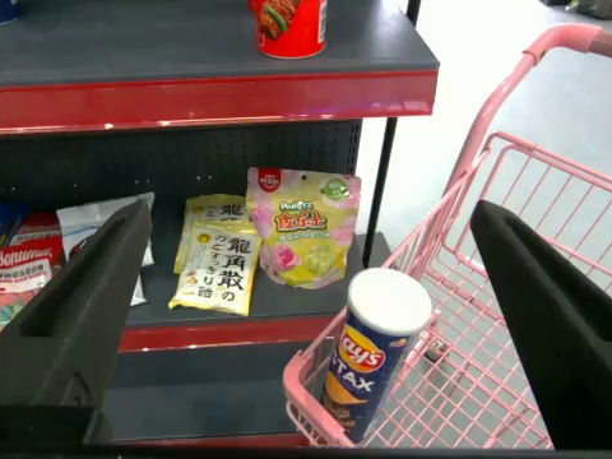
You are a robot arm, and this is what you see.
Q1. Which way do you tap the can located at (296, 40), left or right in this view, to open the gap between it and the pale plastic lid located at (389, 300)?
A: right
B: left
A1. B

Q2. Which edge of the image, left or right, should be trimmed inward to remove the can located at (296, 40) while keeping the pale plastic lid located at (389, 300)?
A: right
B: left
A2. B

